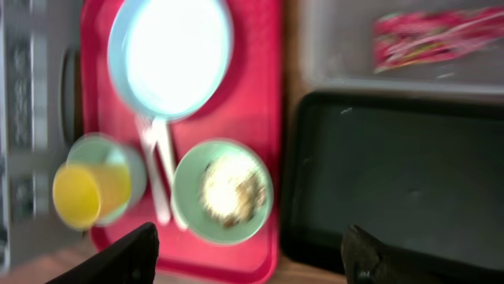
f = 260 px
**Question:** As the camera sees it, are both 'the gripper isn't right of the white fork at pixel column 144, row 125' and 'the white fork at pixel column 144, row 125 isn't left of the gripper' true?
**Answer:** no

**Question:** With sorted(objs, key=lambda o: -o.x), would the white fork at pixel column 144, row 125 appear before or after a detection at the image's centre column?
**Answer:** after

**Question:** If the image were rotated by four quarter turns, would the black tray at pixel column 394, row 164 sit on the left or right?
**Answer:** right

